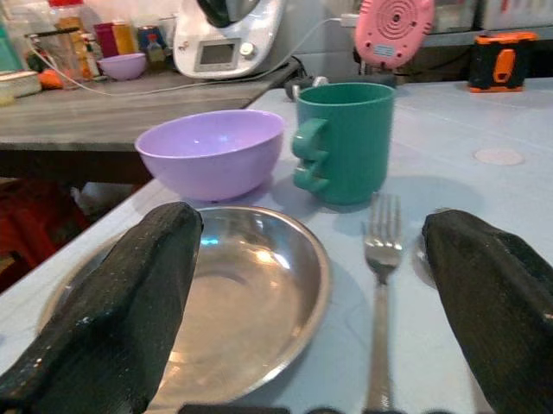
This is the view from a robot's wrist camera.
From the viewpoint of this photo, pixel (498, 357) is 7 cm away.
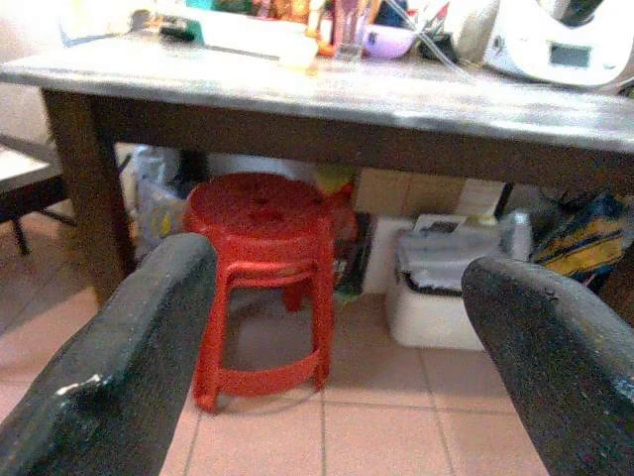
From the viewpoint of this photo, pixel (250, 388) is 85 cm away.
